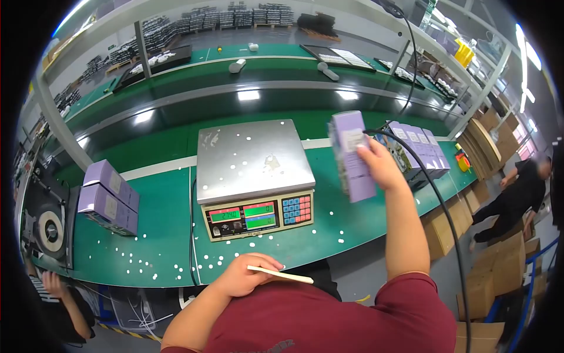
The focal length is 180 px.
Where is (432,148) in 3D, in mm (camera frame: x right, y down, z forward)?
(532, -130, 504)

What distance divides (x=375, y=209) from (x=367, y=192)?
7.72 inches

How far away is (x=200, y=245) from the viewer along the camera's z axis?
1.318 ft

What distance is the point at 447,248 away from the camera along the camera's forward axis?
2.564ft

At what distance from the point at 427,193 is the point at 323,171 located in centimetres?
49.0

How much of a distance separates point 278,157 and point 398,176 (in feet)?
0.933

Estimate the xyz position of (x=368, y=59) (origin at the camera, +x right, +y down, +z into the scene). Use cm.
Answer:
(77.0, -119.7, 131.3)

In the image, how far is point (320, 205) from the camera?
0.513m

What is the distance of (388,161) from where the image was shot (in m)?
0.340

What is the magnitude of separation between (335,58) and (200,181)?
1268 mm

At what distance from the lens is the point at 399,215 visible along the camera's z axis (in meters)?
0.337

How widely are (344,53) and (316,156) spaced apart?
1.236m

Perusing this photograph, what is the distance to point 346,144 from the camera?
14.37 inches

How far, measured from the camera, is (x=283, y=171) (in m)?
0.426

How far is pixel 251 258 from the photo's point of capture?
34.1 cm

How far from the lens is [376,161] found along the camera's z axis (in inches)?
13.43

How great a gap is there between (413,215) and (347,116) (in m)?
0.260

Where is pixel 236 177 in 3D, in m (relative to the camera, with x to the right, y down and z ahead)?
(-0.118, -0.016, 0.403)
